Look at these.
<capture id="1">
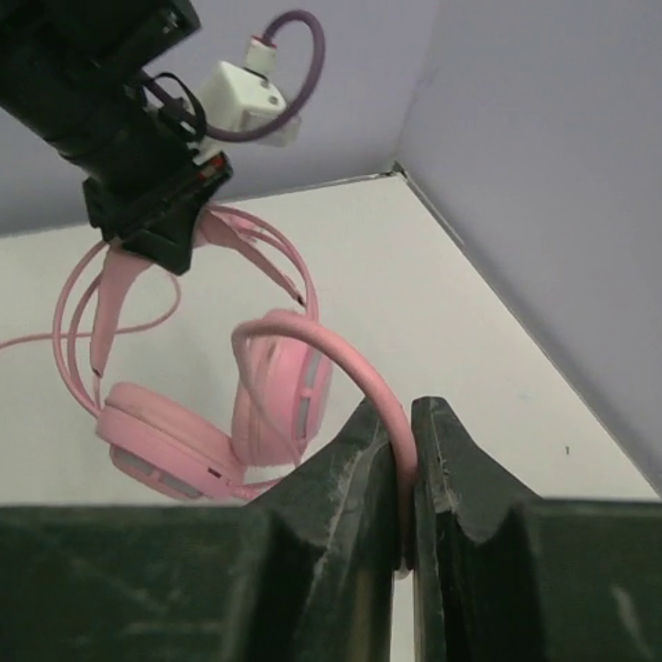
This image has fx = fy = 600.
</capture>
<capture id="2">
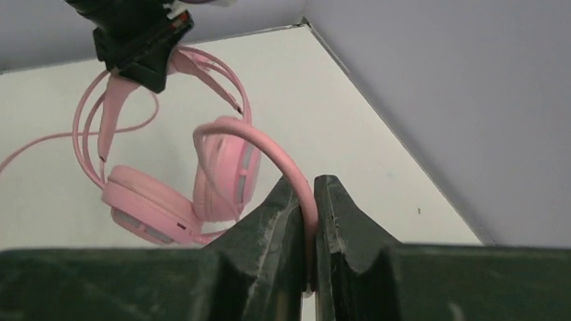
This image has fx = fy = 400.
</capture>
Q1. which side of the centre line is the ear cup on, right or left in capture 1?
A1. left

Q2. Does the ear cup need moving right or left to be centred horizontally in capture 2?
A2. right

